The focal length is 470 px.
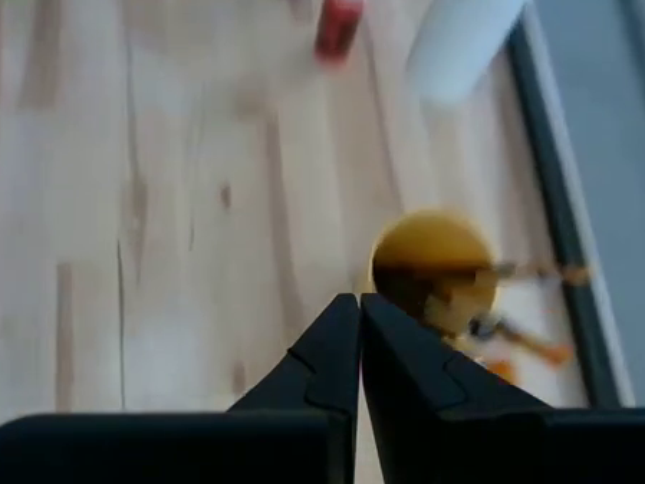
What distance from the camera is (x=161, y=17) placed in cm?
41.0

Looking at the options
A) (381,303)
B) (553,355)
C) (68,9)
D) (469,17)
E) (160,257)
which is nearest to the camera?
(381,303)

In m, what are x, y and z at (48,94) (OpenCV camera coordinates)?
(-0.224, -0.121, 0.378)

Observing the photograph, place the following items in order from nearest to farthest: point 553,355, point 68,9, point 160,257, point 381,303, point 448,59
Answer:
point 381,303 < point 553,355 < point 448,59 < point 160,257 < point 68,9

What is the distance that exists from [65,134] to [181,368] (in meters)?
0.209

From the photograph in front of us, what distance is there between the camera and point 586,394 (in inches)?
15.14

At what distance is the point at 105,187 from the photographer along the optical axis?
1.205 feet

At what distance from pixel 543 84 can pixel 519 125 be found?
4.5cm

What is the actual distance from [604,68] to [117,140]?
66.81 inches

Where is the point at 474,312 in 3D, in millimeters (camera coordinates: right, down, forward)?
(89, 41, 272)

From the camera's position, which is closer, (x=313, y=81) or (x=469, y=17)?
(x=469, y=17)

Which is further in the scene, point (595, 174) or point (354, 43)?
point (595, 174)

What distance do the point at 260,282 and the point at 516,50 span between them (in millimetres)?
331

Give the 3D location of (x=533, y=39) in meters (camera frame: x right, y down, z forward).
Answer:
(0.205, -0.196, 0.447)

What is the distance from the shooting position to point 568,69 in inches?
60.07

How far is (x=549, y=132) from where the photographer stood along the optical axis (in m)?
0.424

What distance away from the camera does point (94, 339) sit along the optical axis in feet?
1.115

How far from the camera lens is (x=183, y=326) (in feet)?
1.154

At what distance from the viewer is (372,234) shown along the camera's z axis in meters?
0.391

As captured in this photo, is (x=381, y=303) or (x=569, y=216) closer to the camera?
(x=381, y=303)

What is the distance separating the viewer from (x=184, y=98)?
395 millimetres

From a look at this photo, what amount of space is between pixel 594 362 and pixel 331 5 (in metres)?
0.355

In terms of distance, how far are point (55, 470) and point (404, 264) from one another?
0.316 metres
